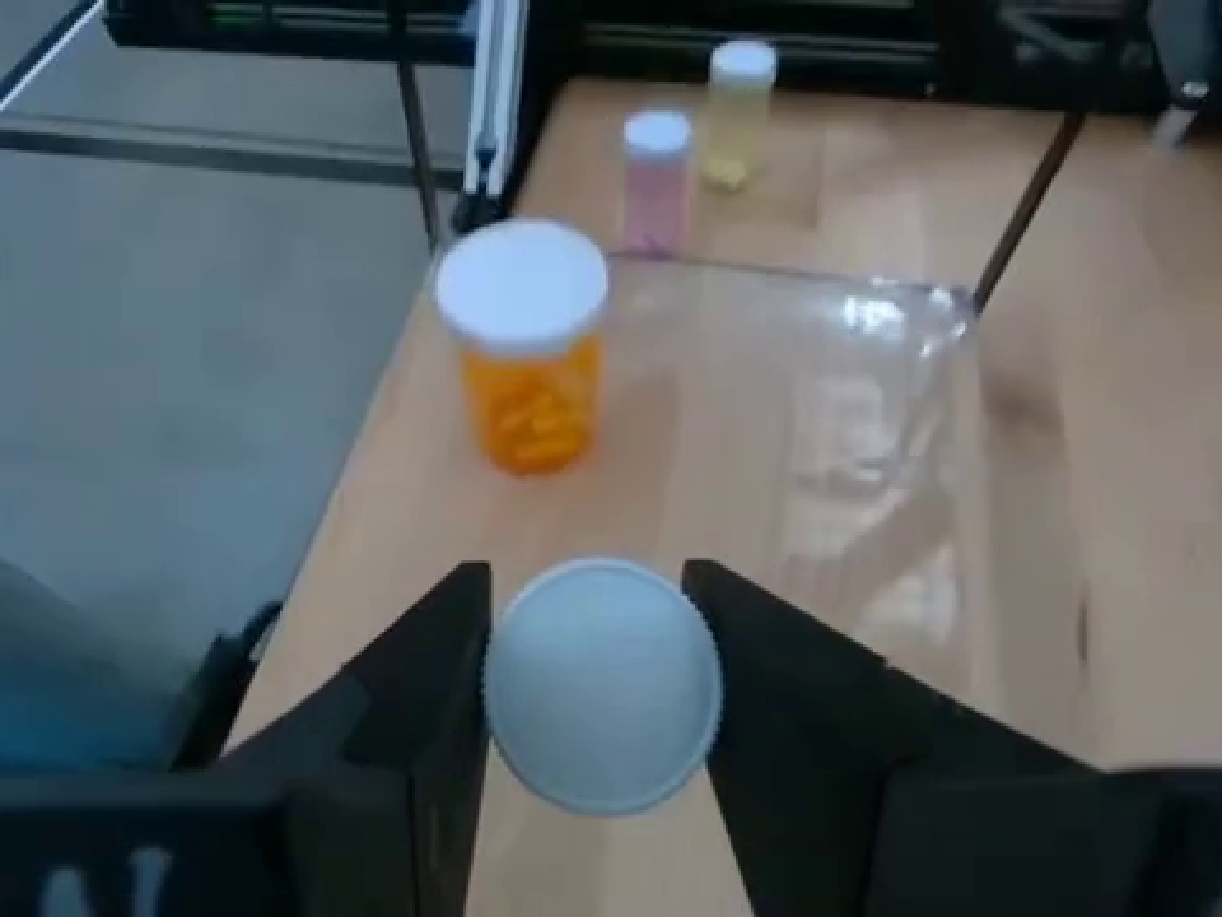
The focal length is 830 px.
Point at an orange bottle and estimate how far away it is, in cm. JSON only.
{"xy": [523, 268], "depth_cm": 22.0}
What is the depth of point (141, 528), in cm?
127.5
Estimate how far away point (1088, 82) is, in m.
0.401
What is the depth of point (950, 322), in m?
0.286
